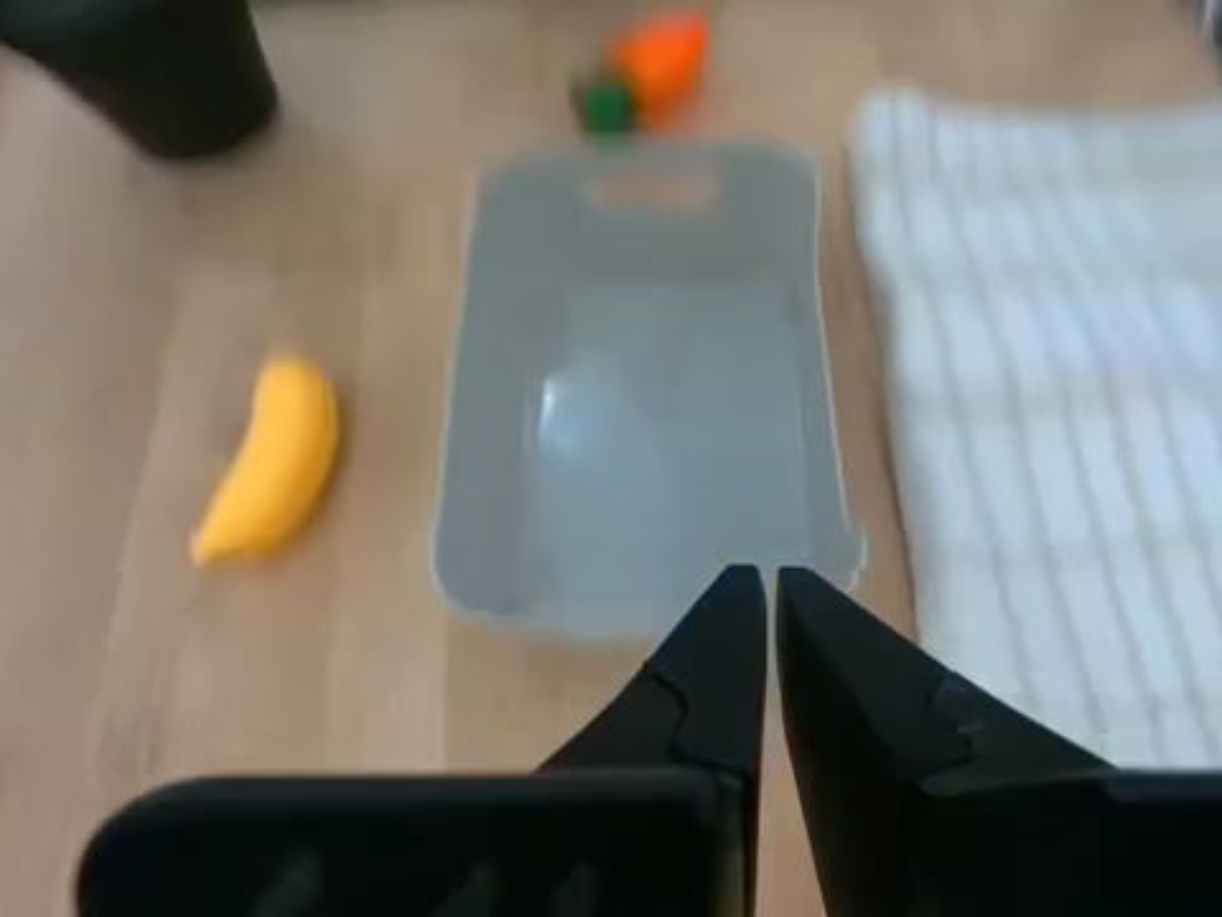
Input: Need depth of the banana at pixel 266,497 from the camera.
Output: The camera is 0.328 meters from the banana at pixel 266,497.
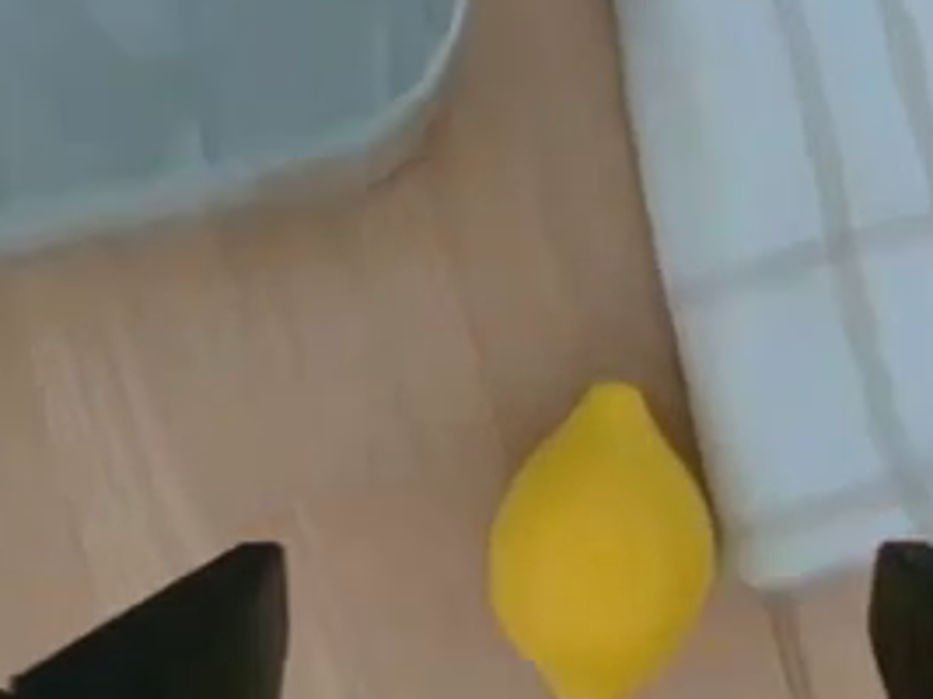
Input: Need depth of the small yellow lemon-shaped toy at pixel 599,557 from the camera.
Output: The camera is 0.211 meters from the small yellow lemon-shaped toy at pixel 599,557.
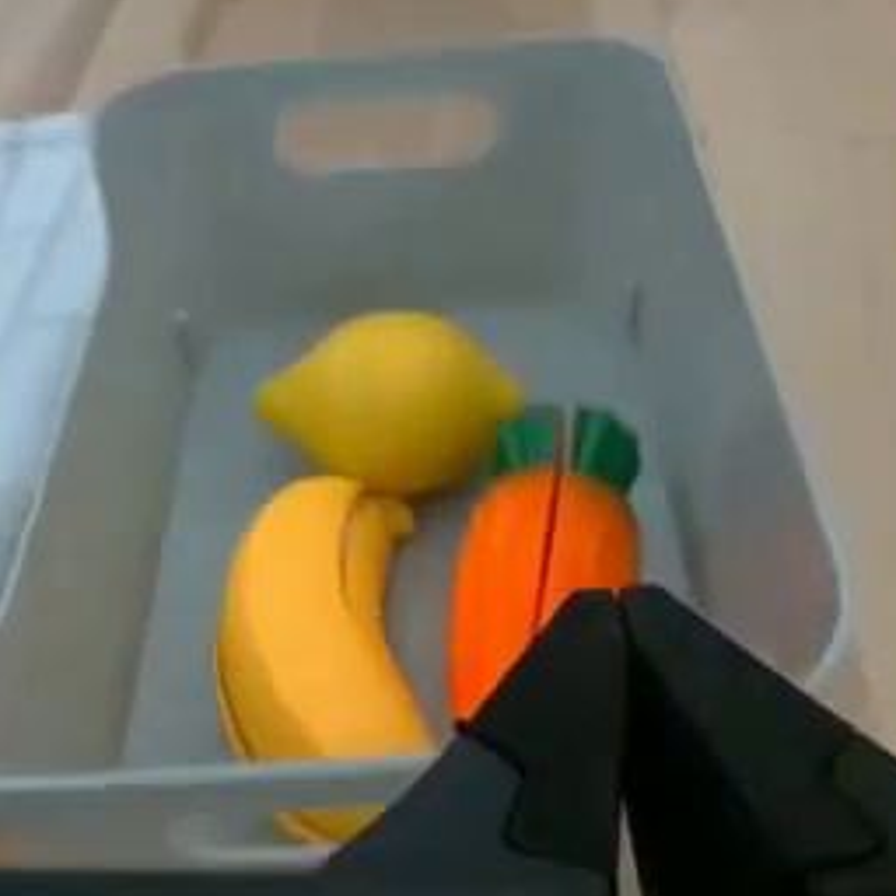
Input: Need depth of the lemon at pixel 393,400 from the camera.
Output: The camera is 0.235 meters from the lemon at pixel 393,400.
